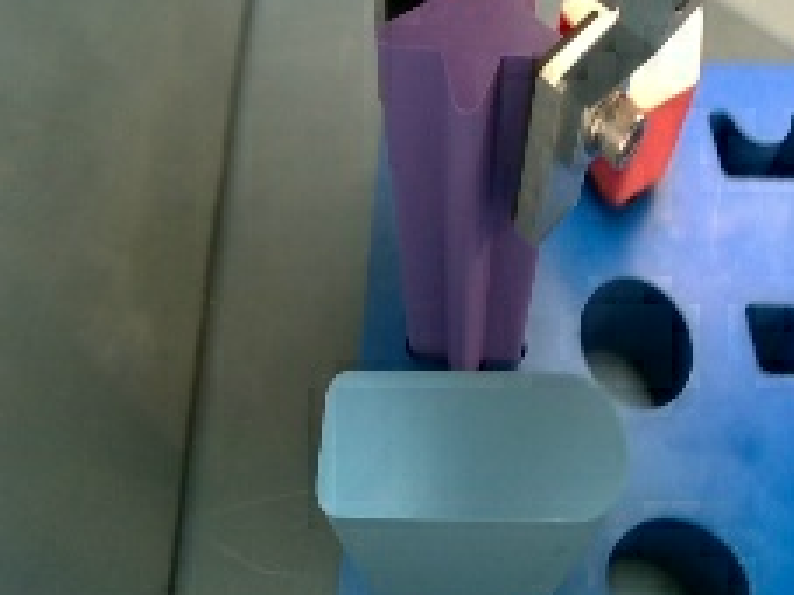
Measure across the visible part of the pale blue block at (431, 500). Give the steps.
Physical size ~ 4.8 cm
Opposite edges: (320, 500), (613, 500)
Apparent size = 613 - 320 = 293 px
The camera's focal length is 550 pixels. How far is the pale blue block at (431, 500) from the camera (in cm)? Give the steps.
Depth = focal length * physical size / apparent size = 550 * 4.8 / 293 = 9.0 cm
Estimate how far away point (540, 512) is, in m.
0.089
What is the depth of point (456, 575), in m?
0.116
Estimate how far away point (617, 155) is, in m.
0.108
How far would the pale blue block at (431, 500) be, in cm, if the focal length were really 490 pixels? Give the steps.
Depth = focal length * physical size / apparent size = 490 * 4.8 / 293 = 8.0 cm
